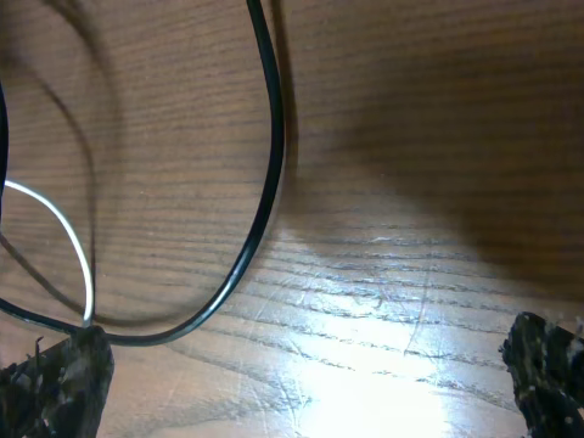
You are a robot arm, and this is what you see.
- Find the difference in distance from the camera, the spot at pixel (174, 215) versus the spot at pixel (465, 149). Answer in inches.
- 1.8 in
